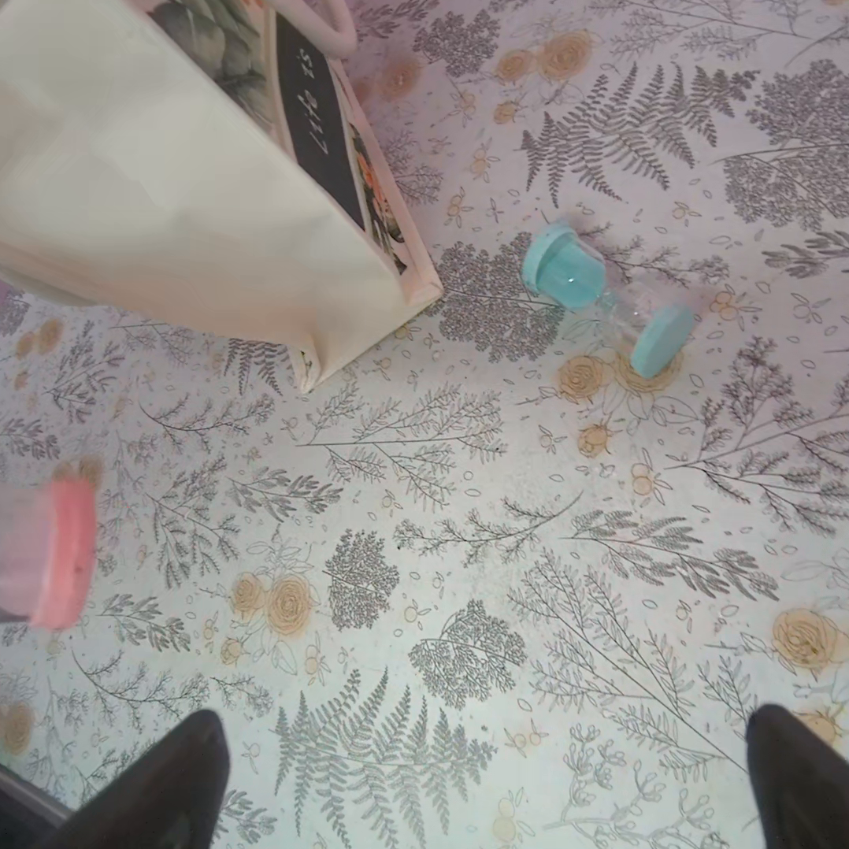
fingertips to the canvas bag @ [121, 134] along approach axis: 19 cm.
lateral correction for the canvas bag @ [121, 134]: Left.
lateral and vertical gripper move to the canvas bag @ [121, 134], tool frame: Left 15 cm, then up 10 cm.
